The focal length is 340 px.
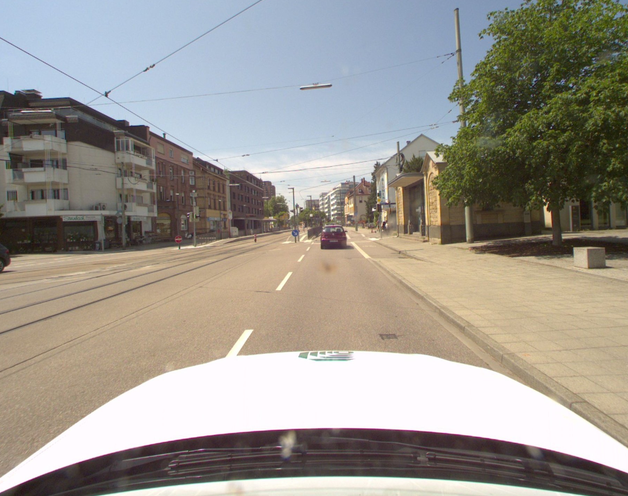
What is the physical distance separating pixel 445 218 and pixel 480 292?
1292 cm

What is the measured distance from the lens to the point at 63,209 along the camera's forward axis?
3093 centimetres

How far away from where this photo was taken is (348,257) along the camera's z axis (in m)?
14.7

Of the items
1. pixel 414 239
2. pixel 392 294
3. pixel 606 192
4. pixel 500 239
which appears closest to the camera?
pixel 392 294

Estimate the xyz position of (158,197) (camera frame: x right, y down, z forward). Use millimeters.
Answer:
(-21023, -6817, 46055)

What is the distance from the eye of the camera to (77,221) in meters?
33.3

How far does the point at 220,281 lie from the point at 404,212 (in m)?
20.8

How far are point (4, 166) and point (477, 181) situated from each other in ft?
131

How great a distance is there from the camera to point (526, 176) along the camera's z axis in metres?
12.5

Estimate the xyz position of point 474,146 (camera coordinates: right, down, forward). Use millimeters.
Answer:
(5708, -3552, 11623)

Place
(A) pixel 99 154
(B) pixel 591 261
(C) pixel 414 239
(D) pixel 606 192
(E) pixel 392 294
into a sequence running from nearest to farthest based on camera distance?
(E) pixel 392 294 → (B) pixel 591 261 → (D) pixel 606 192 → (C) pixel 414 239 → (A) pixel 99 154

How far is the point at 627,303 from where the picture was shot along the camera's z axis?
16.7 ft

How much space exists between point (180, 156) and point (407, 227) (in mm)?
39888

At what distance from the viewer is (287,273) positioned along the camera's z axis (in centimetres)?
1021

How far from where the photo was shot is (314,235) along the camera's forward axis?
37268mm

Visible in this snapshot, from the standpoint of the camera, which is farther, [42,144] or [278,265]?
[42,144]

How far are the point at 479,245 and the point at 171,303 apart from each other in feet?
44.7

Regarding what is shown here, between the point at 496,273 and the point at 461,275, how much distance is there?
2.89 ft

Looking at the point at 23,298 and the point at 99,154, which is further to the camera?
the point at 99,154

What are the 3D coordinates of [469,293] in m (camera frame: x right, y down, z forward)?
(2.96, 0.84, 6.41)

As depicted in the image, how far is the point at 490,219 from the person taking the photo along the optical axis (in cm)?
1837

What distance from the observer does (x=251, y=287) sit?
326 inches

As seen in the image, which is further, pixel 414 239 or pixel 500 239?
pixel 414 239
